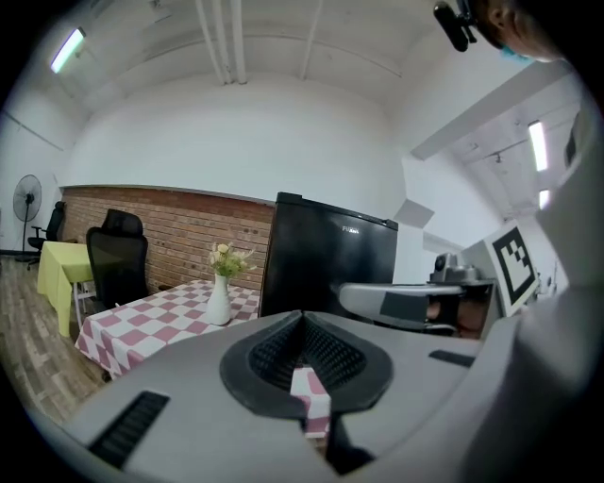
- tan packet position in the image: Can't see any tan packet.
- camera depth of the surface at (392, 130): 1233 millimetres.
- fridge in frame: Yes.
